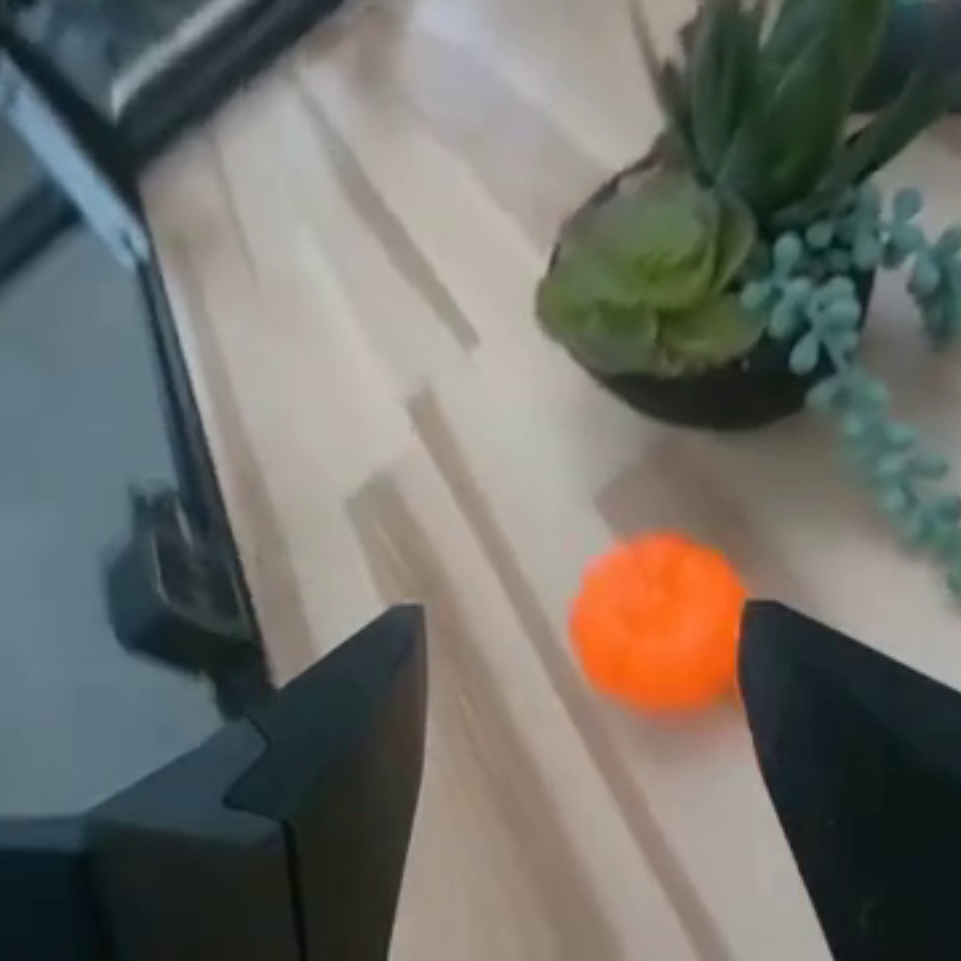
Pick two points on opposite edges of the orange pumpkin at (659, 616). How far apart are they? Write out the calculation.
Actual span ≈ 4.9 cm
Endpoints: (659, 535), (659, 708)
Span in pixels = 708 - 535 = 173 px
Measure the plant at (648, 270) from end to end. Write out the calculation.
Actual span ≈ 6.0 cm
Endpoints: (648, 172), (648, 372)
Span in pixels = 372 - 172 = 200 px
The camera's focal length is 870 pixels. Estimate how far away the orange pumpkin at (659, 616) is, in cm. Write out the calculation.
Distance = focal length · actual span / span in pixels = 870 · 4.9 / 173 = 24.6 cm
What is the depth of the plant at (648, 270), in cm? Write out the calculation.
Distance = focal length · actual span / span in pixels = 870 · 6.0 / 200 = 26.1 cm
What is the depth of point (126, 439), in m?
0.48
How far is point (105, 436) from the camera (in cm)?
49.4
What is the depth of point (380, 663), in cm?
8.5
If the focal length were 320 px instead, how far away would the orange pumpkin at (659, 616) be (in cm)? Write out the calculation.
Distance = focal length · actual span / span in pixels = 320 · 4.9 / 173 = 9.1 cm
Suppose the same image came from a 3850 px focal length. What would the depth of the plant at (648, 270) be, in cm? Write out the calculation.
Distance = focal length · actual span / span in pixels = 3850 · 6.0 / 200 = 115.5 cm
